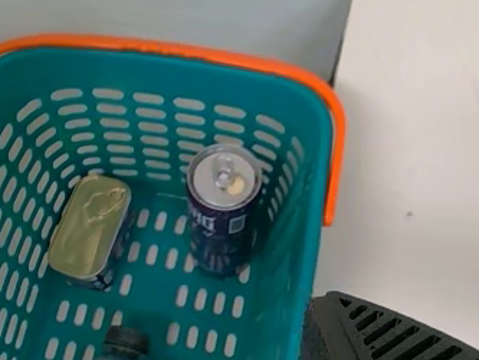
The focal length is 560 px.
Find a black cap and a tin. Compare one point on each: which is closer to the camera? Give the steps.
Black cap: pixel (124, 337), depth ≈ 47.1 cm
Tin: pixel (223, 174), depth ≈ 41.0 cm
Comparison: 41.0 < 47.1
Closer to the camera: tin
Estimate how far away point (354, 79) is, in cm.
44.4
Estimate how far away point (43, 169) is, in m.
0.500
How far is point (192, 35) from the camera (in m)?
0.592
